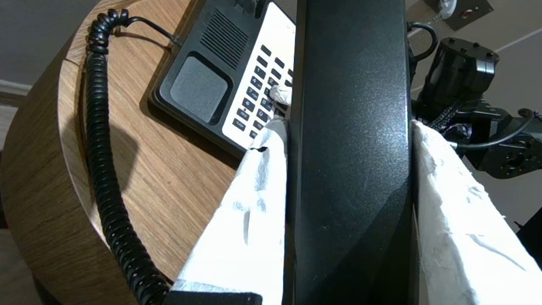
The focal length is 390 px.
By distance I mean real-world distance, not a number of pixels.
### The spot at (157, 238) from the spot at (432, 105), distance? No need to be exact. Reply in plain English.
approx 30 cm

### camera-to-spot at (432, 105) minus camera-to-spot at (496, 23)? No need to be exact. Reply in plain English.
Depth difference is -43 cm.

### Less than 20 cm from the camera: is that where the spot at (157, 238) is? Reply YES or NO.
NO

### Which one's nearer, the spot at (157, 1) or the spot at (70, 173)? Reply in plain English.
The spot at (70, 173) is closest.

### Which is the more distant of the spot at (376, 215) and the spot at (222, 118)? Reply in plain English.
The spot at (222, 118), I'd say.

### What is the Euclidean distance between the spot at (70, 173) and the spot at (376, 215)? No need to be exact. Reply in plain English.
27 cm

